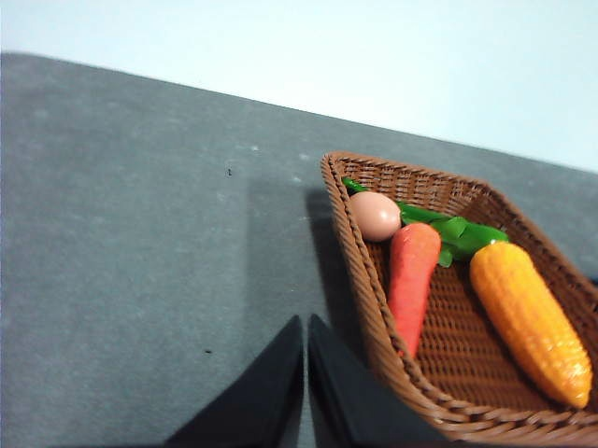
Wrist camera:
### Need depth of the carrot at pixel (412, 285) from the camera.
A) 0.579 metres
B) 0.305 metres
B)

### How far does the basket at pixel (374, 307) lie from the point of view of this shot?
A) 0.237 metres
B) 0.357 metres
A)

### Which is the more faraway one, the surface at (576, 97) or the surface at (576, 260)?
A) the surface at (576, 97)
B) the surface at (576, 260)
A)

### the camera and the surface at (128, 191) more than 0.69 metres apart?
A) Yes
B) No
B)

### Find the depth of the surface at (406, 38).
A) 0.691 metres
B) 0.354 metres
A)

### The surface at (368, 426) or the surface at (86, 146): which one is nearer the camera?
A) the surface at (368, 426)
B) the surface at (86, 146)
A)

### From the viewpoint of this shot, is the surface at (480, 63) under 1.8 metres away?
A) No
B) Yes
B)

